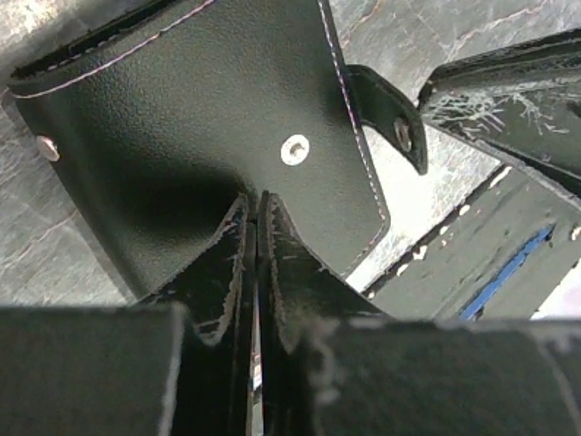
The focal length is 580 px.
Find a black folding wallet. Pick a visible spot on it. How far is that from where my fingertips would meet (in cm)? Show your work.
Where the fingertips would meet: pixel (257, 212), depth ≈ 14.9 cm
Black folding wallet: pixel (218, 91), depth ≈ 13.7 cm
Forward = object depth − fingertip depth = 13.7 − 14.9 = -1.2 cm
Right of the fingertips ≈ -0.9 cm
Down from the fingertips ≈ -3.0 cm
Total distance = √(forward² + right² + down²) = √((-1.2)² + (-0.9)² + (-3.0)²) = 3.4 cm
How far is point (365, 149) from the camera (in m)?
0.17
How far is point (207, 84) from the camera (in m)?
0.13
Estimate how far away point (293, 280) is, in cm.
9.0
